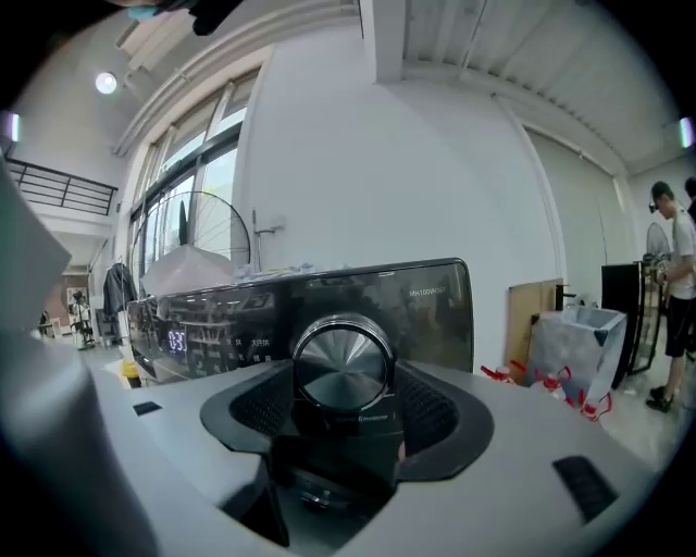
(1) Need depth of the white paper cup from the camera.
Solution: I don't see a white paper cup.
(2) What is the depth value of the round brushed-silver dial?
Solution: 3.4 inches
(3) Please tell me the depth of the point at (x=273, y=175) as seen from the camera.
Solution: 35.5 inches
